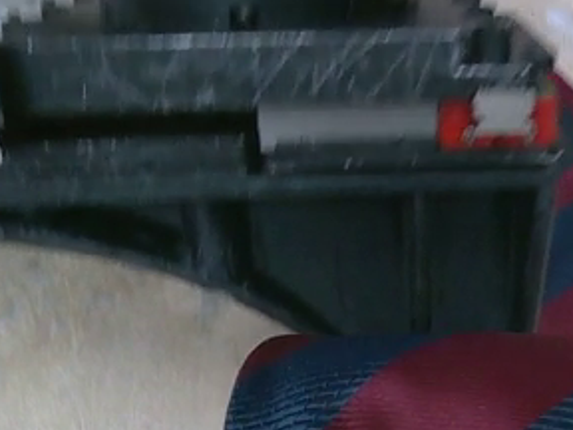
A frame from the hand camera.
> I'm checking: point column 291, row 208 further than 8 cm from the camera?
Yep.
> i need the depth for the black housing located at column 219, row 140
Roughly 14.7 cm.
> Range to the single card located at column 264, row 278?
The camera can't see the single card from here.
